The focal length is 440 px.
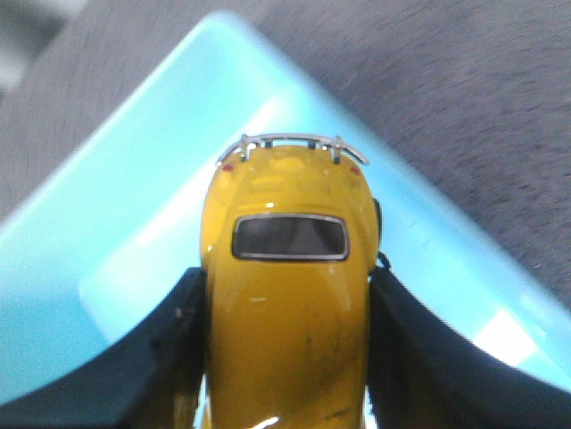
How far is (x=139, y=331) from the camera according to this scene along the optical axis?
8.3cm

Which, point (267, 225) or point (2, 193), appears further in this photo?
point (2, 193)

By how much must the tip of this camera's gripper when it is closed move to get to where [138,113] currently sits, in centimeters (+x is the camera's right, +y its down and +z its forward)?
(-7.5, -7.5, 10.8)

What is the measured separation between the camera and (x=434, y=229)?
0.272 meters

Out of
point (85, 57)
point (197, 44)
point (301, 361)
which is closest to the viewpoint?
point (301, 361)

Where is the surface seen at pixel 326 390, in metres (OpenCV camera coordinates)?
(0.006, 0.026, 0.060)

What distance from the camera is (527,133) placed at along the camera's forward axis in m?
0.270

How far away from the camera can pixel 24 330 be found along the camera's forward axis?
0.892ft

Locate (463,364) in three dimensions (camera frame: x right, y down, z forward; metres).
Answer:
(0.028, 0.027, 0.071)

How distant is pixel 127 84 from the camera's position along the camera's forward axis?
0.348 meters

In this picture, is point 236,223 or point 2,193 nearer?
point 236,223

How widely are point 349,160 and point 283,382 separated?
2.32 inches

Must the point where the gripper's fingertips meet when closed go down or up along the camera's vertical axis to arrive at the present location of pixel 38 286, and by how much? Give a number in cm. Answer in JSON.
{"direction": "down", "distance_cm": 2.5}

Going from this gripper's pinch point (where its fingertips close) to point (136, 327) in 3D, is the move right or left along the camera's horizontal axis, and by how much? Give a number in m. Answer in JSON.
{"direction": "left", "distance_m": 0.028}

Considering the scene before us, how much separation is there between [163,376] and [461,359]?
0.048 m

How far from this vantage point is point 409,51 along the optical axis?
295 mm

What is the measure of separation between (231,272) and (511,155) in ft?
0.771

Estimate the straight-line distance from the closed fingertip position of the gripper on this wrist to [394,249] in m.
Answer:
0.173

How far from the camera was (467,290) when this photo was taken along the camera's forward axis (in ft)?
0.862

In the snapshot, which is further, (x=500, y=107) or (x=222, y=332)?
(x=500, y=107)

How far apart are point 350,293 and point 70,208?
20.7 centimetres

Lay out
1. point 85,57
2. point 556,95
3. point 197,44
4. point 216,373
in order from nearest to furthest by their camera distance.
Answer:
point 216,373
point 197,44
point 556,95
point 85,57

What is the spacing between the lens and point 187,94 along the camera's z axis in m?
0.237

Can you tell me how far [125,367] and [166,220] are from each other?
10.16 inches

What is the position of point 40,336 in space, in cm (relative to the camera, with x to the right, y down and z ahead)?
(-15.3, 8.7, 27.8)

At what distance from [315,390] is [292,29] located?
294 mm

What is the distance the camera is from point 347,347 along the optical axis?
2.95 inches
